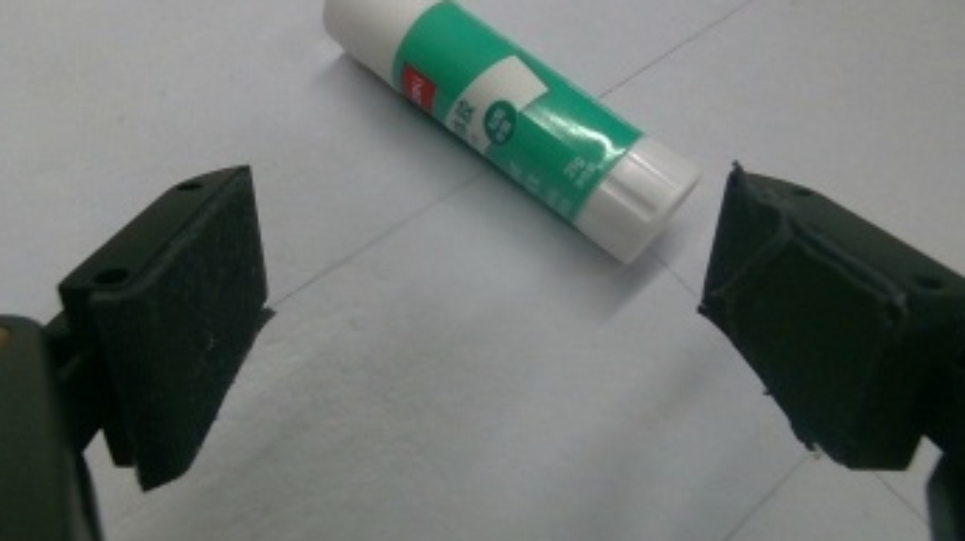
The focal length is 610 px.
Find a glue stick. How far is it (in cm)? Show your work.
Pixel: (610, 177)
Endpoints: (468, 143), (532, 58)
Size in the image = √((532 − 468)² + (143 − 58)²) = 106 px
Actual size ≈ 2.3 cm
Depth = focal length × actual size ÷ size in the image = 610 × 2.3 ÷ 106 = 13.2 cm
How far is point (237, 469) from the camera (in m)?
0.119
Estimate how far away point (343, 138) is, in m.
0.153
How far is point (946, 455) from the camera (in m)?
0.068
